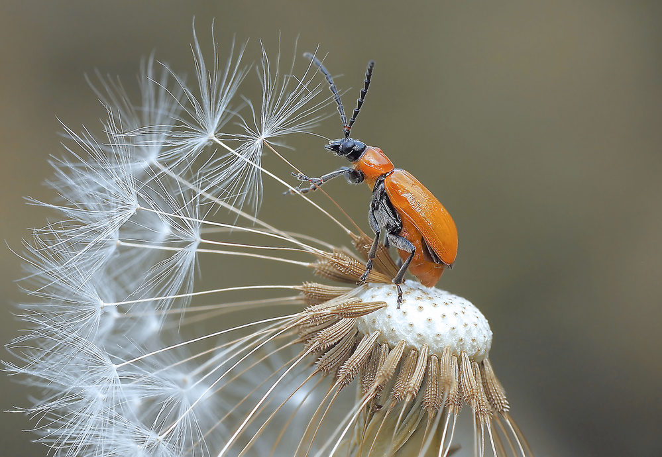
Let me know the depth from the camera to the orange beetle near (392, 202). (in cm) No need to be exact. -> 4 cm.
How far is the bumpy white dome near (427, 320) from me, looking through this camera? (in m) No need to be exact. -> 0.04 m.
